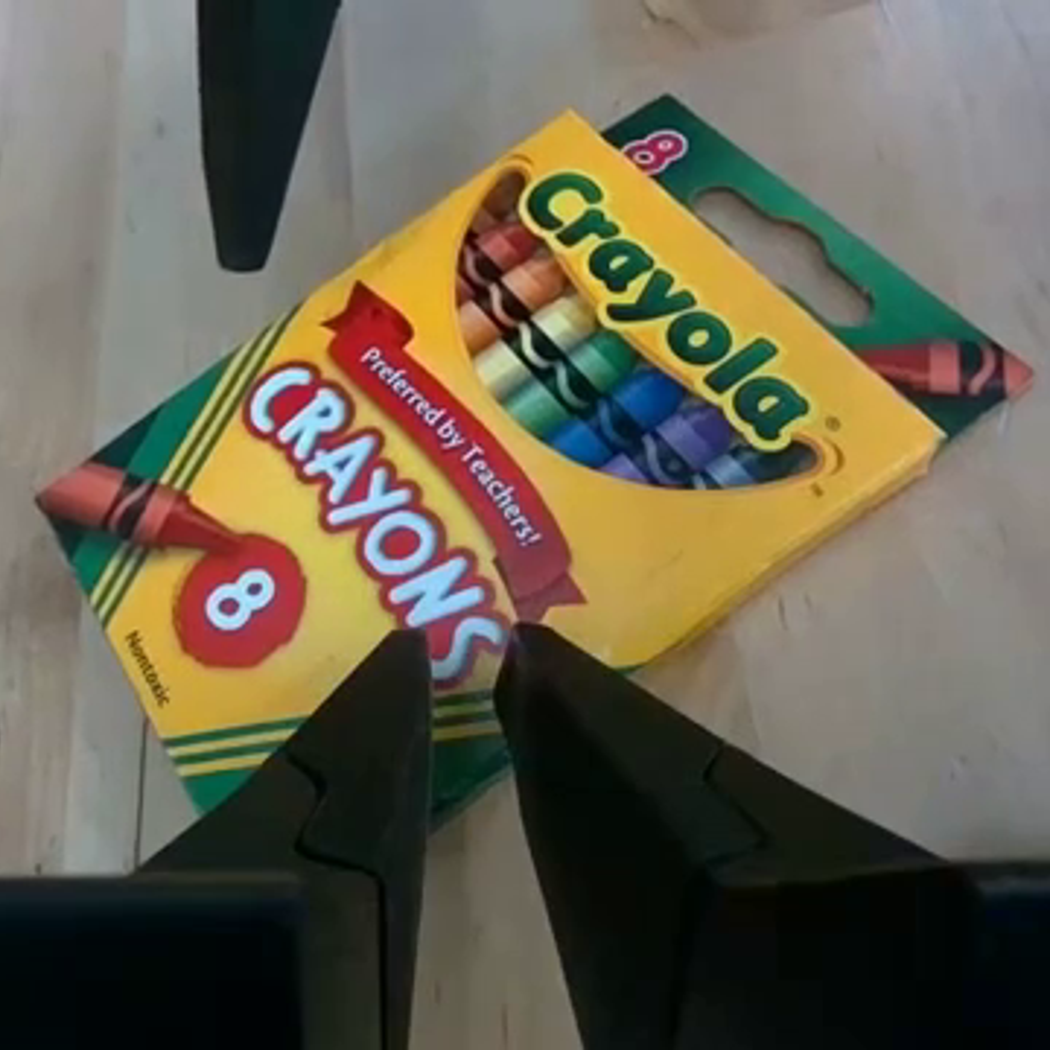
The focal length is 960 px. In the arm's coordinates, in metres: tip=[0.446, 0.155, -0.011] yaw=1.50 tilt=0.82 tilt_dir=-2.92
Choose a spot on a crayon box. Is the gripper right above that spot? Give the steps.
Crayon box: at (549, 427)
Where the gripper would land: (498, 693)
Gap right in the image ≈ 0.008 m
Gap up in the image ≈ 0.034 m
Image right, in the arm's axes = (cos(yaw), sin(yaw)) = (cos(1.50), sin(1.50)) = (0.071, 0.997)
Image up, in the arm's axes = (-sin(yaw), cos(yaw)) = (-0.997, 0.071)
Move = gap right × image right + gap up × image up = 0.008 × (0.071, 0.997) + 0.034 × (-0.997, 0.071) = (-0.033, 0.010) m
Target = tip + move = (0.446, 0.155) + (-0.033, 0.010) = (0.413, 0.165) m
Distance to move = √((-0.033)² + 0.010²) = 0.034 m
Lined up (within 0.02 m)? 0.034 ≥ 0.02, so no
